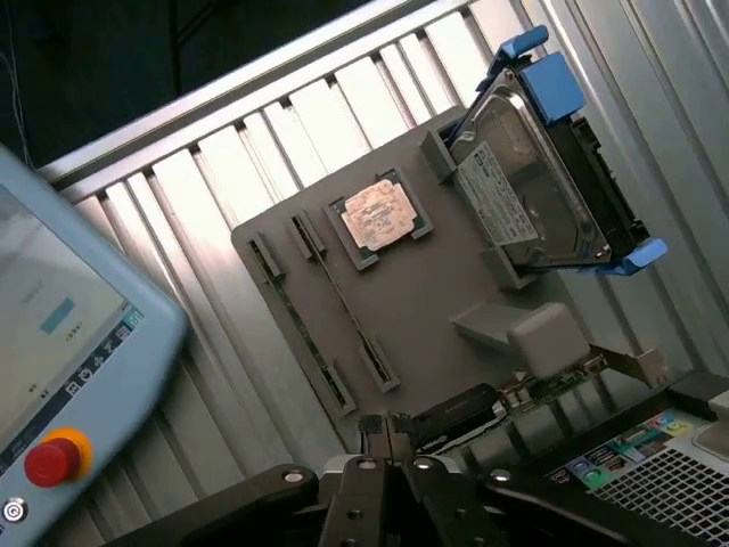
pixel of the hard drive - <524, 194>
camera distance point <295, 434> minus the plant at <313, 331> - plant not visible
